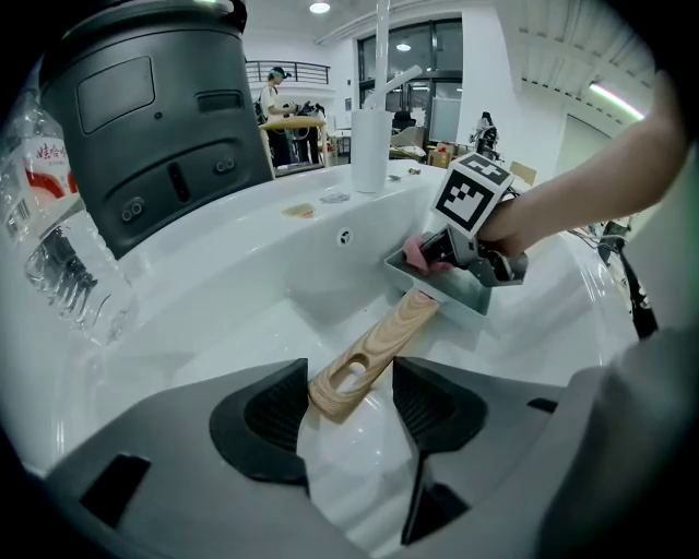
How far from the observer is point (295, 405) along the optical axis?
75 mm

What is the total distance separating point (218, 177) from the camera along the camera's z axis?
11.75 inches

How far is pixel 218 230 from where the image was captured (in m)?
0.154

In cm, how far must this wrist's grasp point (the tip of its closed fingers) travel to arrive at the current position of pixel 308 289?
10.9

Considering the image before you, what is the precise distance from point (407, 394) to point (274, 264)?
0.497 ft

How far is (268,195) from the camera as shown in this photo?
0.190 m

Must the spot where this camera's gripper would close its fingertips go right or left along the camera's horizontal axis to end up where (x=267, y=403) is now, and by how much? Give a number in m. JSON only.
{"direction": "left", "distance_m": 0.043}

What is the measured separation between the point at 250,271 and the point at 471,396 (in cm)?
17.2

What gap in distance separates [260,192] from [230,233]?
0.232 feet

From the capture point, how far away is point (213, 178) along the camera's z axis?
0.288 m

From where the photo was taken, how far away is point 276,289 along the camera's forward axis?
162 mm

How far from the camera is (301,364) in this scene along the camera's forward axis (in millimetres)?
89

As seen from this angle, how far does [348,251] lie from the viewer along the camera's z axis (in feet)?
0.719

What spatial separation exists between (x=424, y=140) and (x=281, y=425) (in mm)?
5896

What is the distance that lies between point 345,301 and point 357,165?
0.200 m

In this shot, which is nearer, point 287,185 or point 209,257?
point 209,257

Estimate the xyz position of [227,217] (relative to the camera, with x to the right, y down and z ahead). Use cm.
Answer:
(-14.7, -7.4, 16.4)

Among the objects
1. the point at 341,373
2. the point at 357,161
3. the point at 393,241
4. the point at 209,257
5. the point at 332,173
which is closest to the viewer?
the point at 341,373

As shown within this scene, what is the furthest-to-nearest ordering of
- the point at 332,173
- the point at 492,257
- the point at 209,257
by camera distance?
the point at 332,173
the point at 492,257
the point at 209,257

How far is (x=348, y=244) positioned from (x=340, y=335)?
0.125 metres

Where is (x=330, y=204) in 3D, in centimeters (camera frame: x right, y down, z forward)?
(-2.5, -9.5, 19.8)

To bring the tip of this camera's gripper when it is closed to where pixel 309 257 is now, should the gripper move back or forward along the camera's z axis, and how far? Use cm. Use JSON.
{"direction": "forward", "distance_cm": 6.8}

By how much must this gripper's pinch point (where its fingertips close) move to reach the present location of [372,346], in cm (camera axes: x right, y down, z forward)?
(0.7, -0.8, -0.6)

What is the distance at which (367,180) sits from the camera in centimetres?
21.6

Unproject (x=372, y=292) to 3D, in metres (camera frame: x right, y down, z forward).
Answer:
(0.039, 0.022, 0.275)

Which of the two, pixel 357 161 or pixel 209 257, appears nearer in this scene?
pixel 209 257

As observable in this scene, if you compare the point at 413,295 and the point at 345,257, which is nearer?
the point at 413,295
